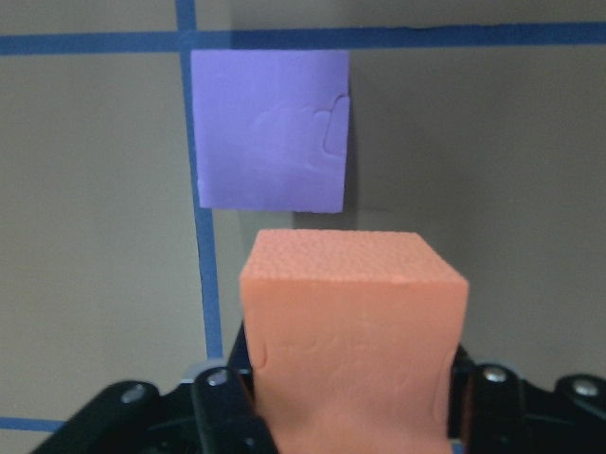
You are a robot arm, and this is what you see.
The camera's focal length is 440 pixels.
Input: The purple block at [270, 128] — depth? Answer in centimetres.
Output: The depth is 16.3 cm.
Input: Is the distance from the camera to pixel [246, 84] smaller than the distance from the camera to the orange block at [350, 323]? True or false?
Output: False.
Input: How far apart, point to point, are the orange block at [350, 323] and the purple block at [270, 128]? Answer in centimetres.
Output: approx 8.0 cm
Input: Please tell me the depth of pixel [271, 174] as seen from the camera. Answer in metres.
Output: 0.168 m, roughly.
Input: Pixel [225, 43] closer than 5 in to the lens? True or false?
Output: False.
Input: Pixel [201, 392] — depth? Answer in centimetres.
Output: Pixel [201, 392] sits about 10.1 cm away.
